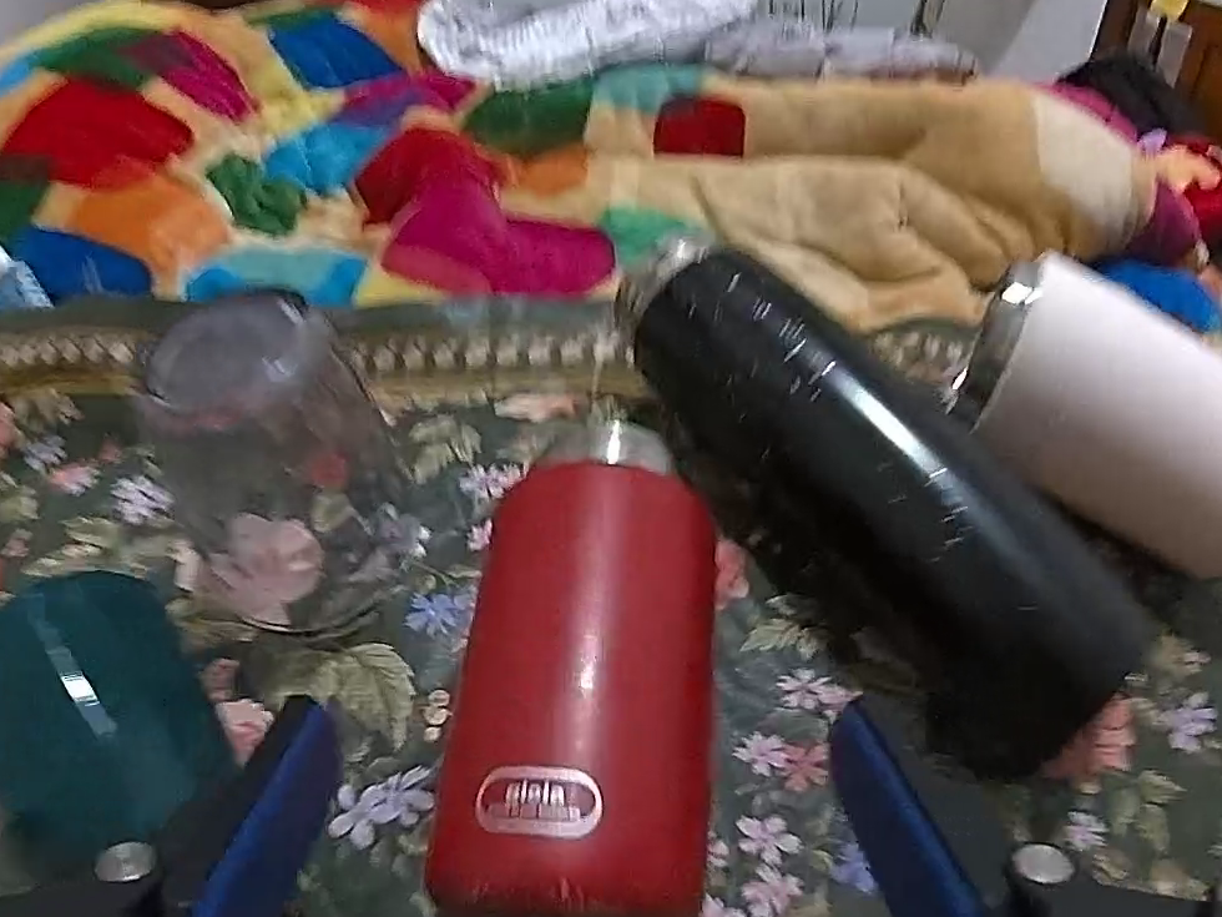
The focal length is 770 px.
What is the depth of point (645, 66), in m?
0.648
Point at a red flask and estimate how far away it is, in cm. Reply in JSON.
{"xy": [579, 690], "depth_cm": 14.9}
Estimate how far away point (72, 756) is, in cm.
12.4
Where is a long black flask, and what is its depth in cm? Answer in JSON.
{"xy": [884, 528], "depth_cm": 19.1}
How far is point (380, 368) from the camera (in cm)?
41.7
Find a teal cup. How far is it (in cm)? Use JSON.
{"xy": [74, 703], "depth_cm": 12.9}
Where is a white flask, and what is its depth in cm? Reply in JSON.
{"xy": [1134, 441], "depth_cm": 20.9}
